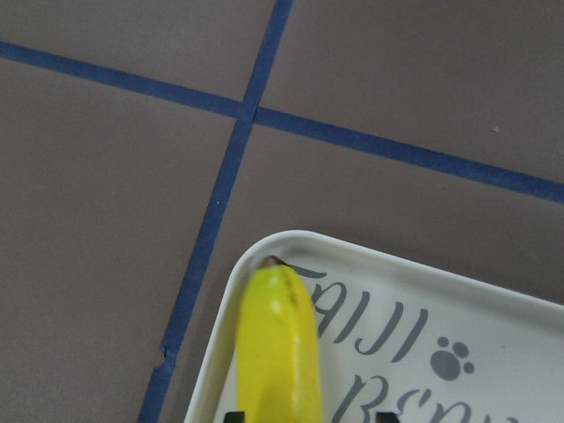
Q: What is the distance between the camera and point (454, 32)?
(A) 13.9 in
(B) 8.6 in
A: (B)
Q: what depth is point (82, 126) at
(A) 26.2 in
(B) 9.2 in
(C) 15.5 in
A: (B)
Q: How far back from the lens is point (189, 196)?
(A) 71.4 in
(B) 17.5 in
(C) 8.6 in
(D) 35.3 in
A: (C)
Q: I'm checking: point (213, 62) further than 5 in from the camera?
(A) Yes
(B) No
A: (A)
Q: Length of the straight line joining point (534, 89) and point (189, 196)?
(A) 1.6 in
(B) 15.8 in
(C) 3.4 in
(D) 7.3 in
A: (D)
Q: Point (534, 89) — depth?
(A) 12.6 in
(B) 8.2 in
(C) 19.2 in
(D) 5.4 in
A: (B)
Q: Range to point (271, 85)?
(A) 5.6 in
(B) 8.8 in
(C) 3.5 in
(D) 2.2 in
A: (B)
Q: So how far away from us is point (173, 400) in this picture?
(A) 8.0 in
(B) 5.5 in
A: (A)
